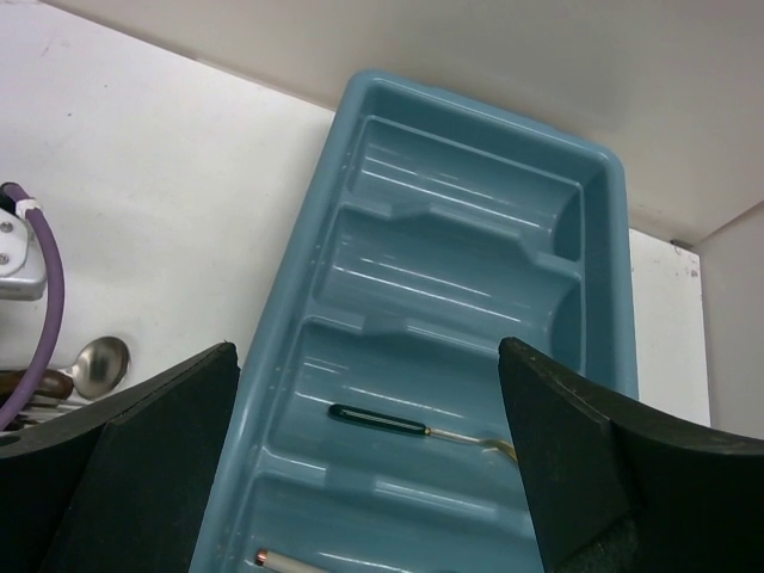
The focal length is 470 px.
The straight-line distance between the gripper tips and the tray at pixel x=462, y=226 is 12.0 in.
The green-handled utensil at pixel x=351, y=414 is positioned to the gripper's left.
